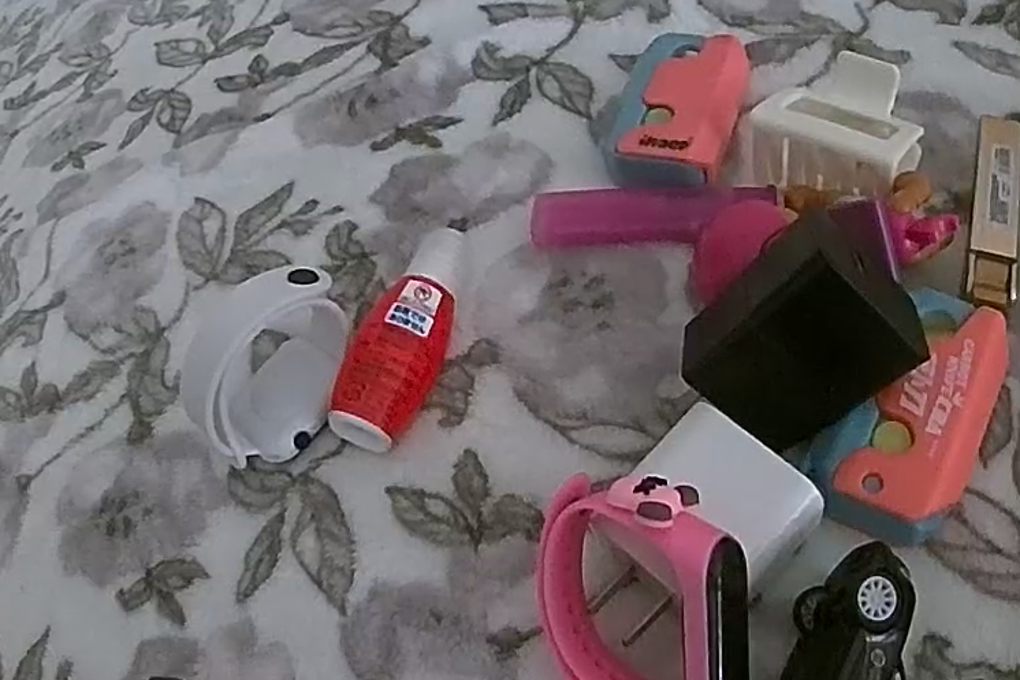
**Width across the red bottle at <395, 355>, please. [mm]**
around 28 millimetres

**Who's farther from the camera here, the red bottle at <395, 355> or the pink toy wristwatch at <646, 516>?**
the red bottle

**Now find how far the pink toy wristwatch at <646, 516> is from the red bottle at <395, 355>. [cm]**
around 10.4 centimetres

